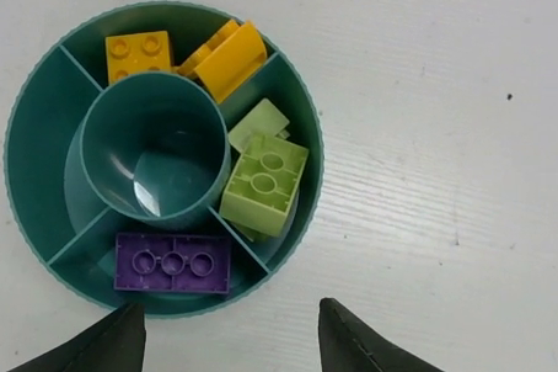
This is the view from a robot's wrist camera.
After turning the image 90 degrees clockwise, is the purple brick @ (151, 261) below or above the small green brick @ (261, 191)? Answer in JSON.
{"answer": "above"}
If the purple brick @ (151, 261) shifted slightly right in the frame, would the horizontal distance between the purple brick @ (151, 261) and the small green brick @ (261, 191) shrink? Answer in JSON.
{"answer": "yes"}
